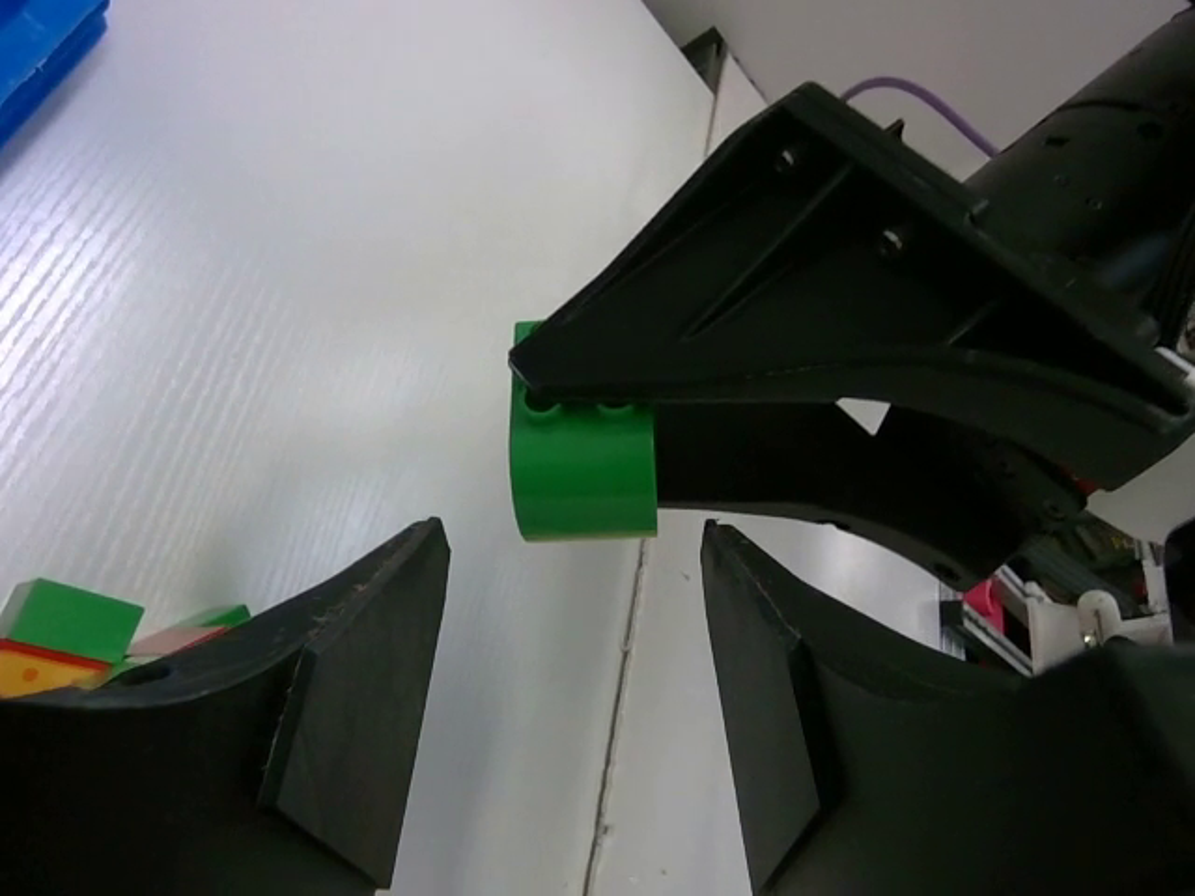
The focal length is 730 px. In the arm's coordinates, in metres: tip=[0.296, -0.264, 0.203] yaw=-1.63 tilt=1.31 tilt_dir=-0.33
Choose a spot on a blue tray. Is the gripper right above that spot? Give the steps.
Blue tray: at (47, 36)
Where the gripper would land: (230, 617)
Error right in the image ≈ -0.100 m
Error up in the image ≈ 0.147 m
Image right, in the arm's axes = (cos(yaw), sin(yaw)) = (cos(-1.63), sin(-1.63)) = (-0.059, -0.998)
Image up, in the arm's axes = (-sin(yaw), cos(yaw)) = (0.998, -0.059)
Move = error right * image right + error up * image up = -0.100 * (-0.059, -0.998) + 0.147 * (0.998, -0.059) = (0.153, 0.091) m
Goal = tip + move = (0.296, -0.264) + (0.153, 0.091) = (0.449, -0.173) m
Length of the move = sqrt(0.153^2 + 0.091^2) = 0.178 m
Lined up (within 0.02 m)? 0.178 >= 0.02, so no
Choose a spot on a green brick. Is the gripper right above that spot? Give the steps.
Green brick: at (47, 615)
Where the gripper would land: (230, 617)
Error right in the image ≈ -0.063 m
Error up in the image ≈ -0.006 m
Image right, in the arm's axes = (cos(yaw), sin(yaw)) = (cos(-1.63), sin(-1.63)) = (-0.059, -0.998)
Image up, in the arm's axes = (-sin(yaw), cos(yaw)) = (0.998, -0.059)
Move = error right * image right + error up * image up = -0.063 * (-0.059, -0.998) + (-0.006) * (0.998, -0.059) = (-0.002, 0.063) m
Goal = tip + move = (0.296, -0.264) + (-0.002, 0.063) = (0.294, -0.201) m
Length of the move = sqrt((-0.002)^2 + 0.063^2) = 0.063 m
Lined up (within 0.02 m)? 0.063 >= 0.02, so no
